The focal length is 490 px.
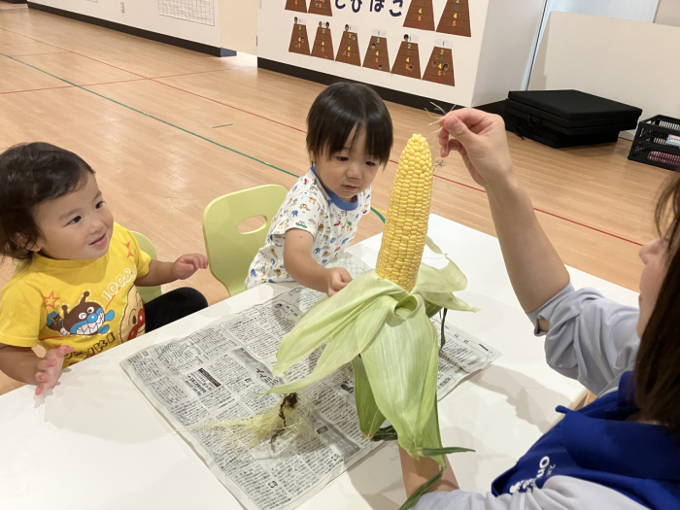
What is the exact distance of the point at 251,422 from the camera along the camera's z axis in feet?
2.61

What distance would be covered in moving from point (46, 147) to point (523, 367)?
108cm

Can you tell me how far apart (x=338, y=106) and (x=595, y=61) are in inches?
164

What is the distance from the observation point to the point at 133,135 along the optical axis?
392cm

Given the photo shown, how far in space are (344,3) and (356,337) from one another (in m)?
5.25

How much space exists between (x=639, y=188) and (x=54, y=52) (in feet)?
22.6

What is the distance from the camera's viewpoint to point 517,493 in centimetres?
56

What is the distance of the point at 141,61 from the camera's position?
246 inches

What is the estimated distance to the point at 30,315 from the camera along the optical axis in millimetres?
987

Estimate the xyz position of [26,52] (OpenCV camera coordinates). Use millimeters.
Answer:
(-4027, -2597, 6293)

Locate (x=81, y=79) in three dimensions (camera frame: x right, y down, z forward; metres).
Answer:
(-2.79, -1.90, 5.29)

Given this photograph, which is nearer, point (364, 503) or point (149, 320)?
point (364, 503)

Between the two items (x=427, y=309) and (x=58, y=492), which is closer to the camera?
(x=58, y=492)

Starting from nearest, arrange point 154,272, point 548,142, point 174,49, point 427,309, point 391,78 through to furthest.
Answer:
point 427,309
point 154,272
point 548,142
point 391,78
point 174,49

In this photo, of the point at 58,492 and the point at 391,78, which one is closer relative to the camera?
the point at 58,492

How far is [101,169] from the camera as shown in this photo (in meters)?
3.28

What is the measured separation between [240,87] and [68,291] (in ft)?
15.8

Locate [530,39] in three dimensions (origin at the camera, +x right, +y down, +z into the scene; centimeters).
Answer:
(187, -211, 479)

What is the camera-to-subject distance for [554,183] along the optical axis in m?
3.52

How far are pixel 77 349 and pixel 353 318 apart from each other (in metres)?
0.70

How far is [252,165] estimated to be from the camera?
351 centimetres

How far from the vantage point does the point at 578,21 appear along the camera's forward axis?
4.39 m

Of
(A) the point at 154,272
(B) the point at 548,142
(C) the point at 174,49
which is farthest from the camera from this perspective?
(C) the point at 174,49
